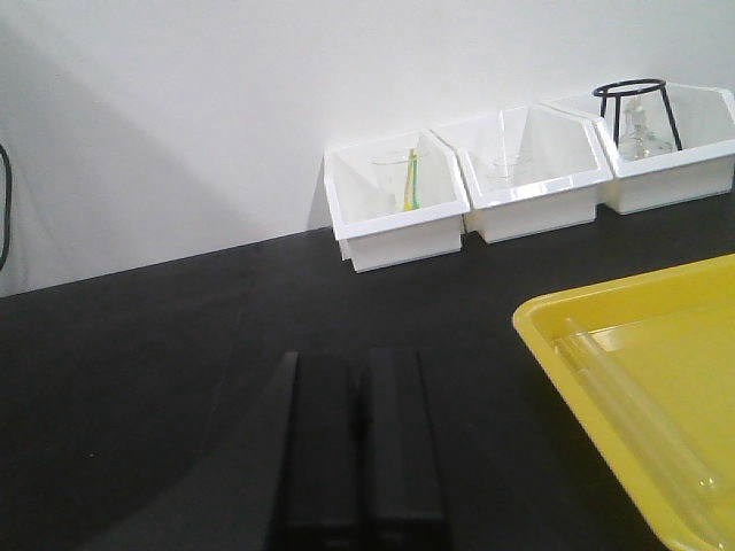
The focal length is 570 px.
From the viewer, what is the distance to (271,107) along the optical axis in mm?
801

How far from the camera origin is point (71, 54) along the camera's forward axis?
76.1 cm

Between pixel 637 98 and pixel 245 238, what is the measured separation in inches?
22.22

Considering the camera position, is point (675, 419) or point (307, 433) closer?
point (307, 433)

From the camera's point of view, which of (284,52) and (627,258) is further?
(284,52)

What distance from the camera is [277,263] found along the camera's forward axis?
0.755 meters

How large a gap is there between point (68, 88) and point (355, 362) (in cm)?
57.7

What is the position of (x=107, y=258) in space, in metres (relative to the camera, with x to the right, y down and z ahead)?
(-0.370, 0.010, 0.863)

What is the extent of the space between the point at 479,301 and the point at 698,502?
10.61 inches

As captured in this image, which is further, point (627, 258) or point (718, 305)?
point (627, 258)

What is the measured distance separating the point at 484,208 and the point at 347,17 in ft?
1.109

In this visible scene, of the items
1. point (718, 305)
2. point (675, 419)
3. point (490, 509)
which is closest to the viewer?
point (490, 509)

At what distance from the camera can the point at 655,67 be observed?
0.817 m

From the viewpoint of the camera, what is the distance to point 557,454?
346mm

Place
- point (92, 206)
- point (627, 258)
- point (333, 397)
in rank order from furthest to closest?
point (92, 206) → point (627, 258) → point (333, 397)

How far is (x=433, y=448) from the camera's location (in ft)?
0.274

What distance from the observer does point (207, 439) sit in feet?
1.436

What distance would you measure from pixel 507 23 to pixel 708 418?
0.600 metres

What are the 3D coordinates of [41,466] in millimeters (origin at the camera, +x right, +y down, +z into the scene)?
(-243, 169, 449)

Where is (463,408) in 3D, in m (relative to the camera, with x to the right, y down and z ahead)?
(0.080, 0.111, 0.404)

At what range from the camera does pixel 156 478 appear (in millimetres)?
408

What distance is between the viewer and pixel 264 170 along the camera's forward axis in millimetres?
832

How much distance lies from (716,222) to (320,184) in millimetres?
500
